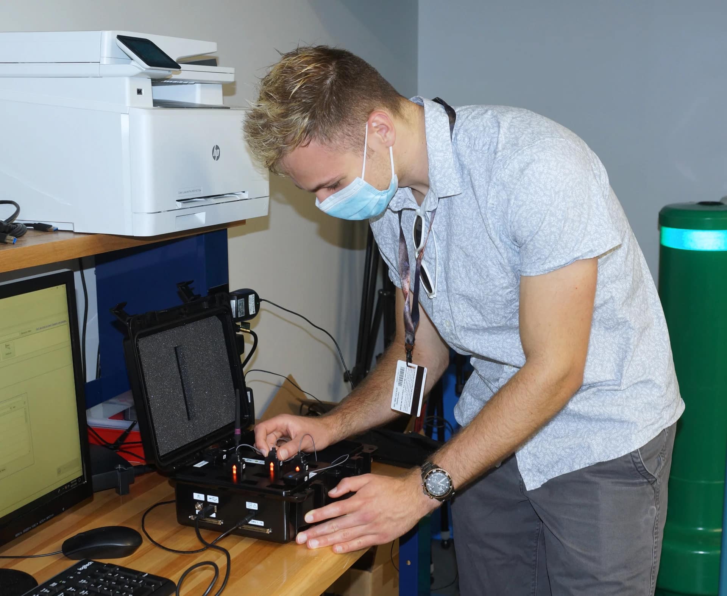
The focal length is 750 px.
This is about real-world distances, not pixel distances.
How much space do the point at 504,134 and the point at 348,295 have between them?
1761 millimetres

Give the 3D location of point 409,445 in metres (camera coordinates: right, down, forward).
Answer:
(0.11, 0.35, 1.79)

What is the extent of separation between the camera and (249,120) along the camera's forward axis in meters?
1.31

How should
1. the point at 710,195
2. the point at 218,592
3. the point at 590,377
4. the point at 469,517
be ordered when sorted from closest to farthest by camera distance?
the point at 218,592
the point at 590,377
the point at 469,517
the point at 710,195

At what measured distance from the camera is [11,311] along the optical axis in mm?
1176

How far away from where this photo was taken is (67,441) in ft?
4.33

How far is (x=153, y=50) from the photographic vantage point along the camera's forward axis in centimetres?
125

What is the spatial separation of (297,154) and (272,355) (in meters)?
1.21

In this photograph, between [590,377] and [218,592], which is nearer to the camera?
[218,592]

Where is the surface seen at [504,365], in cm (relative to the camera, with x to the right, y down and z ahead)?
(27, 13, 145)

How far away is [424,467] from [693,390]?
147 cm

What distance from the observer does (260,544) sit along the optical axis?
4.12 feet

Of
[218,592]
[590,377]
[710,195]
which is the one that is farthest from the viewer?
[710,195]

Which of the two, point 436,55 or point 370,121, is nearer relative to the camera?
point 370,121

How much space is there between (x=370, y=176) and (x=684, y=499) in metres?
1.72

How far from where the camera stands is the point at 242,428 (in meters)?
1.57

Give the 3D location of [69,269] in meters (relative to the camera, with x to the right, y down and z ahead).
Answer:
(-0.58, -0.06, 1.47)

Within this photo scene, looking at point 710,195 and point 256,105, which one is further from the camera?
point 710,195

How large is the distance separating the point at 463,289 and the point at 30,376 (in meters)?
0.76

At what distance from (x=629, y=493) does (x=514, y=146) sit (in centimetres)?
65

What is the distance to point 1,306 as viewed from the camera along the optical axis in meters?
1.16

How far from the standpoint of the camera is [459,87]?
3.60 meters

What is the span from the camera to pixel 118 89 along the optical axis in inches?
48.7
